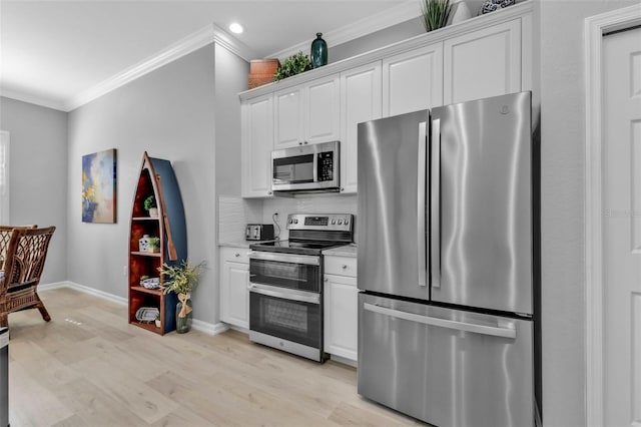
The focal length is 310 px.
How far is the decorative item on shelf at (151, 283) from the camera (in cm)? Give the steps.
Edge pixels: (139, 282), (160, 284)
True size ~ 21.2 cm
Apparent size = sqrt((160 - 139)**2 + (284 - 282)**2) = 21 px
Depth = focal length * true size / apparent size = 310 * 21.2 / 21 = 313.0 cm
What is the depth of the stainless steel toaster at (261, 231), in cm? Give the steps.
Edge pixels: (245, 232), (274, 232)
True size ~ 30.7 cm
Apparent size = 274 - 245 = 29 px
Depth = focal length * true size / apparent size = 310 * 30.7 / 29 = 328.2 cm
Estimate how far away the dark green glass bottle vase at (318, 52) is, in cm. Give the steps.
Edge pixels: (319, 32), (319, 67)
True size ~ 31.8 cm
Apparent size = 67 - 32 = 35 px
Depth = focal length * true size / apparent size = 310 * 31.8 / 35 = 281.7 cm
